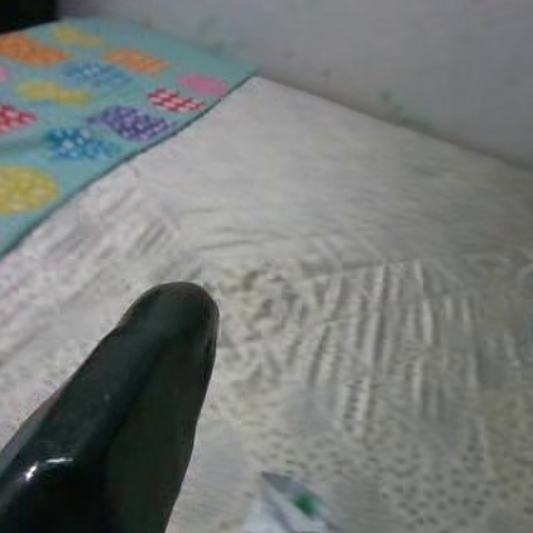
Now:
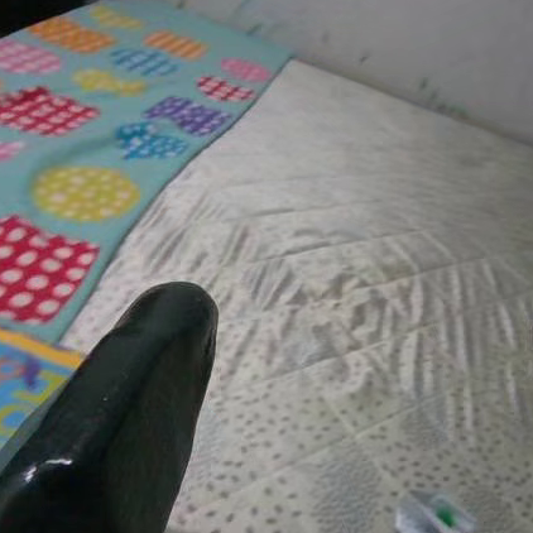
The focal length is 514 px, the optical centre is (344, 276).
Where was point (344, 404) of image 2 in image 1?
[225, 392]
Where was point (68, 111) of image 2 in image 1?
[3, 116]
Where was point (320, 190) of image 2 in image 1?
[253, 192]
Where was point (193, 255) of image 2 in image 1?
[101, 249]
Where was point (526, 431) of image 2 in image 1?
[423, 424]
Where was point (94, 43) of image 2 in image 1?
[48, 57]
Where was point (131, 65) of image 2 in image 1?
[82, 77]
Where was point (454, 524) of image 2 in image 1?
[313, 511]
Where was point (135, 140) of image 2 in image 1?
[66, 143]
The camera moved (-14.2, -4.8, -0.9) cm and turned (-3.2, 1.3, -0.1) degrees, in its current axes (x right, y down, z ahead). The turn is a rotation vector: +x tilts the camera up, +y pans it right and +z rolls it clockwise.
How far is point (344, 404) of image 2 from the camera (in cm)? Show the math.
Match in image 1: (225, 392)
Lens distortion: small
Without the rotation = (225, 392) rotated by (3.2, -1.3, 0.1) degrees = (214, 363)
Parallax in x = 214 - 344 = -130 px
Pixels from centre = 214 - 344 = -130 px
Depth = (focal length * move right - pixels from centre * move ahead) / parallax = (514 * (-14.2) - (-130) * (-0.9)) / (-130) = (-7298.8 - 117) / (-130) = -7415.8 / (-130) = 57.0 cm
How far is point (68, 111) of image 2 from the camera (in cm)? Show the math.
Match in image 1: (3, 116)
Lens distortion: small
Without the rotation = (3, 116) rotated by (3.2, -1.3, 0.1) degrees = (-21, 80)
Parallax in x = -21 - 68 = -89 px
Pixels from centre = -21 - 344 = -365 px
Depth = (focal length * move right - pixels from centre * move ahead) / parallax = (514 * (-14.2) - (-365) * (-0.9)) / (-89) = (-7298.8 - 328.5) / (-89) = -7627.3 / (-89) = 85.7 cm
